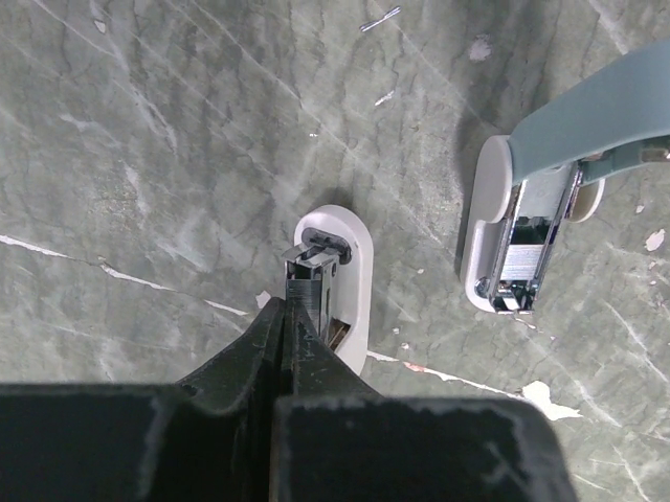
Roughly how far is the spot at pixel <302, 64> from the spot at pixel <147, 159> in the actual scene, in cm? Answer in JSON. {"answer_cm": 6.0}
how far is the spot at pixel <581, 417> from the spot at pixel <388, 138> in real life
Give it in cm. Answer in JSON. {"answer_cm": 16.0}
Would the spot at pixel <147, 159> be more than 10 cm from the camera in this shot? Answer in JSON. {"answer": true}
